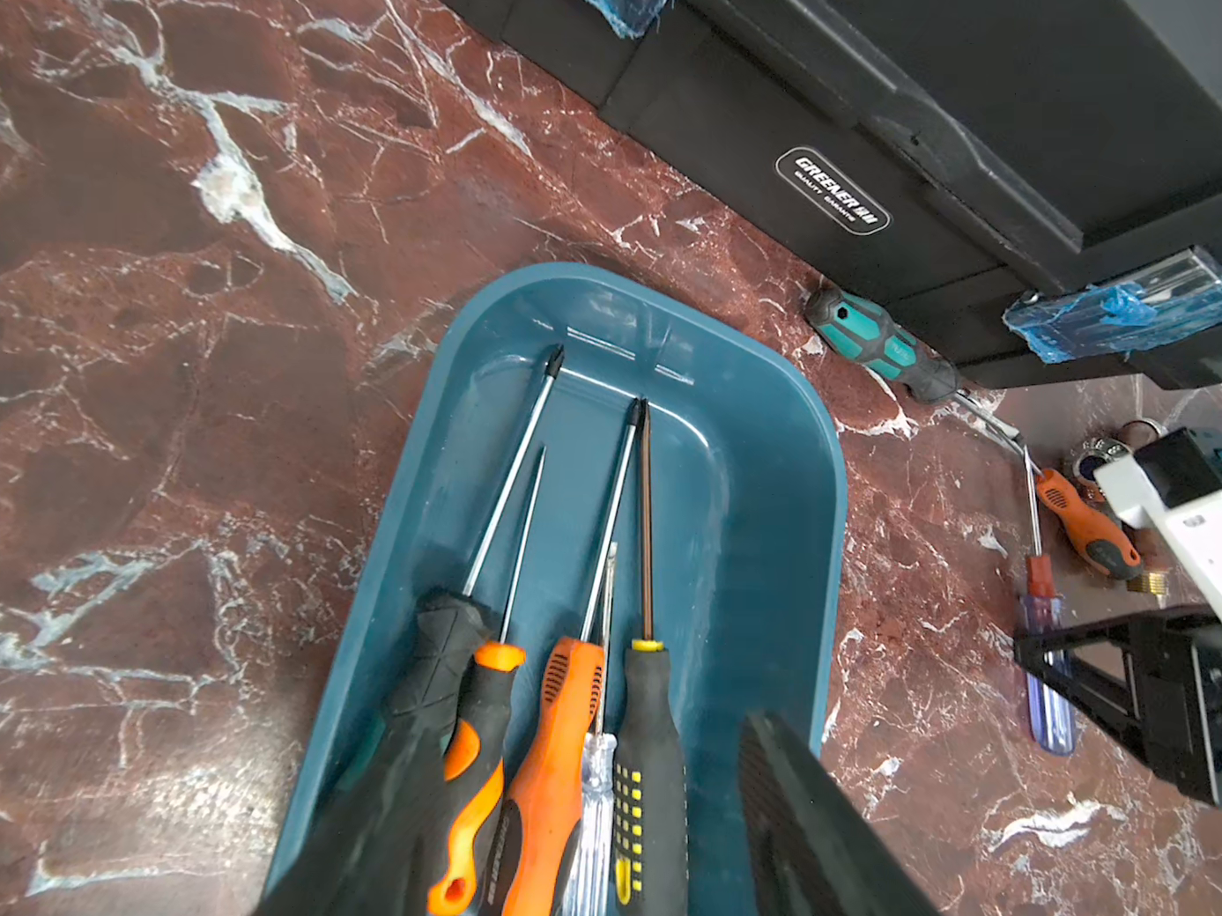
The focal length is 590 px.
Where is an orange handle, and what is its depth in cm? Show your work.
Location: (1099, 539)
Endpoints: (1044, 470), (1131, 579)
Size in the image = √((1131 − 1044)² + (579 − 470)²) = 139 px
Real size ≈ 8.5 cm
Distance from the camera = focal length × real size / size in the image = 590 × 8.5 / 139 = 36.1 cm
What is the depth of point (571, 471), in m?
0.255
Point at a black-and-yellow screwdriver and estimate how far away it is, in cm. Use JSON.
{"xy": [647, 741], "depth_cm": 23.1}
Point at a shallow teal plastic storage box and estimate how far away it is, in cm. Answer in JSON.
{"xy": [752, 495], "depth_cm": 26.9}
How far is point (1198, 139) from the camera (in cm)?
19.3
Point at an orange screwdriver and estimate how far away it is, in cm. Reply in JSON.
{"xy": [535, 843], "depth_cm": 20.0}
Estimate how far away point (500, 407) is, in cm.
24.5
